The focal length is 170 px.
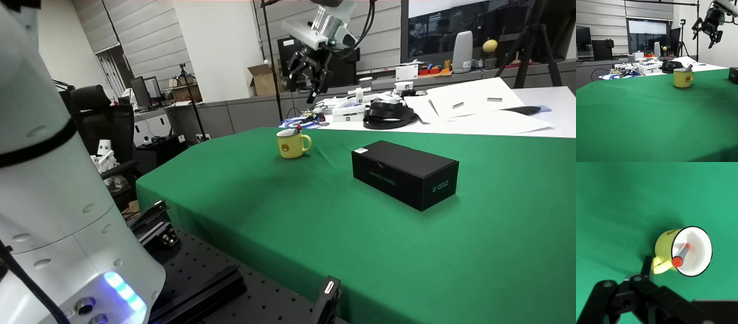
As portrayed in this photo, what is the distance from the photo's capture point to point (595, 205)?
0.31 metres

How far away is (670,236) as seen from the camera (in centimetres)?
31.9

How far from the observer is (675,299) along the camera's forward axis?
0.286 feet

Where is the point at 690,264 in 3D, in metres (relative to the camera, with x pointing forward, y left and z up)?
(0.341, -0.069, -0.044)

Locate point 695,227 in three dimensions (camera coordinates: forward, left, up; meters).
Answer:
(0.316, -0.073, 0.029)

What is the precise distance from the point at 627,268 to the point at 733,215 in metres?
0.34

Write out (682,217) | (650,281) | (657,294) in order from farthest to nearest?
(682,217) → (650,281) → (657,294)

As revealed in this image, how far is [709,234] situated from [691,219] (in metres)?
0.07

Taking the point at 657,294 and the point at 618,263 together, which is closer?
the point at 657,294

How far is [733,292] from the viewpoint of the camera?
1.592 feet

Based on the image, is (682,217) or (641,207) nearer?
(641,207)

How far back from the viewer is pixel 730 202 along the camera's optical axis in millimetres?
465

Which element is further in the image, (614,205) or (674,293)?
(614,205)

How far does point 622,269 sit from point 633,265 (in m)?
0.02

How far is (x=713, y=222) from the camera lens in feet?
1.45

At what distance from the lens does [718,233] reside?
45.1 cm

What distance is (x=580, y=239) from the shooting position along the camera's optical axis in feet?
1.00

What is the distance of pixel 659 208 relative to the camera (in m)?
0.37

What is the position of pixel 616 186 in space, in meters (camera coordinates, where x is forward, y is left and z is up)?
(0.329, 0.077, 0.109)

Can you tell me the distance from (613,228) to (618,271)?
86 mm

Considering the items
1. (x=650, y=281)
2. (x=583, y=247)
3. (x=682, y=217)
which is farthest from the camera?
(x=682, y=217)

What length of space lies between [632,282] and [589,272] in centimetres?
23.0

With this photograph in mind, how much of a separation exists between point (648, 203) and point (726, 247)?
0.851 ft
